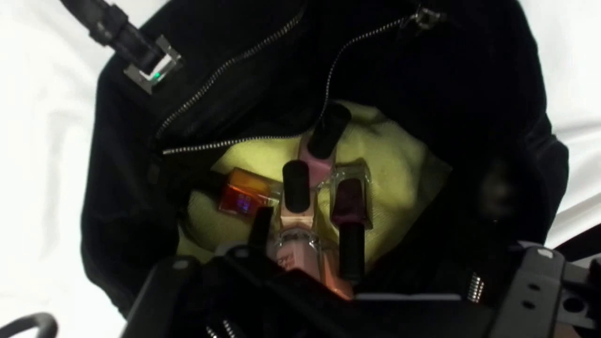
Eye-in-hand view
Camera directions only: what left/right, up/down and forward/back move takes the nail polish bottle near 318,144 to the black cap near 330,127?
right by 0.8 cm, then up by 1.0 cm, then back by 1.0 cm
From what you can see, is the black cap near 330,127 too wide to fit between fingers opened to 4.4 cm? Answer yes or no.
no
